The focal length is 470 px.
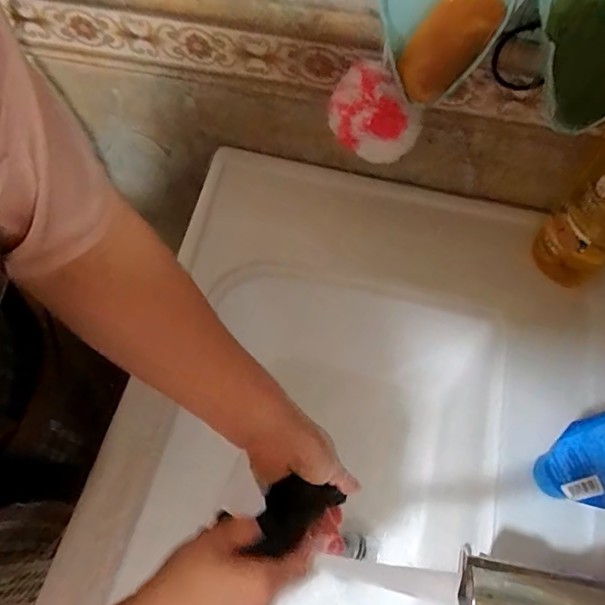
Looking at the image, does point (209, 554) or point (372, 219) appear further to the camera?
point (372, 219)

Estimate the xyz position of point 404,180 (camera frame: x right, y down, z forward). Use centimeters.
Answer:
(11.9, -14.1, 56.1)

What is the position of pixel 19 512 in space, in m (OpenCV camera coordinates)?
(-0.219, 0.163, 0.360)

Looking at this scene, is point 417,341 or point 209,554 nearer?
point 209,554

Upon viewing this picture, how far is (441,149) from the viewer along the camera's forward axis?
0.513 m

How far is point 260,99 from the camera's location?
51.9cm

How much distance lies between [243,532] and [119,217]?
0.785 feet

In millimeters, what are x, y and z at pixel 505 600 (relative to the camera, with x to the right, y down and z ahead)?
(79, 115, 177)

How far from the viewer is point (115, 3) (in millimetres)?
460

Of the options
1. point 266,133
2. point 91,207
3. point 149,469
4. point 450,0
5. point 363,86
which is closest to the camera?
point 91,207

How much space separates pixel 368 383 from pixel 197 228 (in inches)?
11.55

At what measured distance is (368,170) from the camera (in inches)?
22.07

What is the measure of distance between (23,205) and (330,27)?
0.305m

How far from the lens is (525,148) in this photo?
1.588 ft

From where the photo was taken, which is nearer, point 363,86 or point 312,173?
point 363,86

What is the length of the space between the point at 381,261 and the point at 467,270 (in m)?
0.103

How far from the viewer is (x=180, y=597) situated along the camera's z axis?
0.293 metres

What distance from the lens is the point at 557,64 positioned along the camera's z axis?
336 millimetres

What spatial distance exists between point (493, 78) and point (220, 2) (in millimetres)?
249

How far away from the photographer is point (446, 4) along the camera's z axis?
1.090 feet

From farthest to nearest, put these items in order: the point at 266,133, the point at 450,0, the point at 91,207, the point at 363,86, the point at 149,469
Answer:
the point at 266,133
the point at 149,469
the point at 363,86
the point at 450,0
the point at 91,207

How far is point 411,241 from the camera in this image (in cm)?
57.7

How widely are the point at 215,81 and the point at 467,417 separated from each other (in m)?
0.469
